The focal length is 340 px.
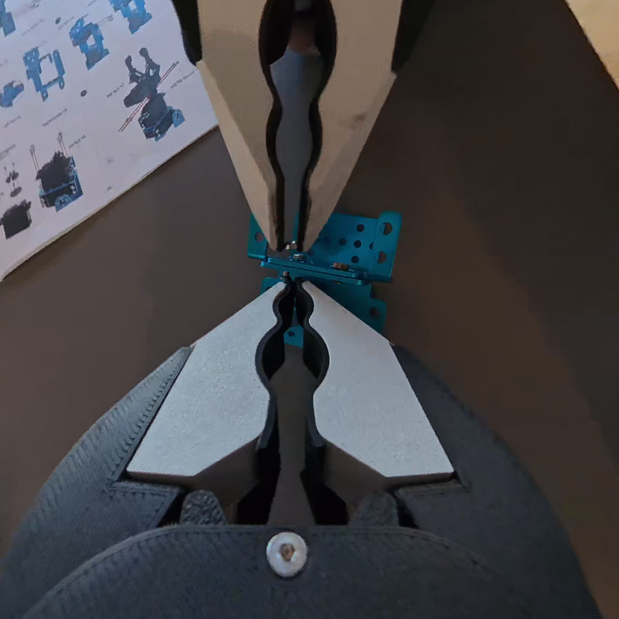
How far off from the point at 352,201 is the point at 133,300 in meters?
0.132

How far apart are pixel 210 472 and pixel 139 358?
0.465ft

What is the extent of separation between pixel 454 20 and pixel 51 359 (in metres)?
0.286

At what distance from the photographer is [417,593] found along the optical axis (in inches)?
1.81

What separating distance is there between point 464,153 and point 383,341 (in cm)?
11.2

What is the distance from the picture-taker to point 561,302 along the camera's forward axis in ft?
0.452

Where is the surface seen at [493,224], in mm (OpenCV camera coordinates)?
(78, -36, 151)

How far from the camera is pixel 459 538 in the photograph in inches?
2.19

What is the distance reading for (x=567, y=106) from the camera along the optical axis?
15.3 cm

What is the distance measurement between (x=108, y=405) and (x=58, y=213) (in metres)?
0.133

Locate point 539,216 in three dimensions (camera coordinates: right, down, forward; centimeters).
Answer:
(9.4, -3.8, 14.6)

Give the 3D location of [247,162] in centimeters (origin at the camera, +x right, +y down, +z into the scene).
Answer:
(-2.2, -5.0, 11.8)

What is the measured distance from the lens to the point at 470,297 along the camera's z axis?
147 millimetres

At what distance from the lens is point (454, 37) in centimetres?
17.3

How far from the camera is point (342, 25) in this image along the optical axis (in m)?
0.106

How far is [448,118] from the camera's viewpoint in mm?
166

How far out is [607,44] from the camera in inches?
46.67

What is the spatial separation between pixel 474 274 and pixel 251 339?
102mm
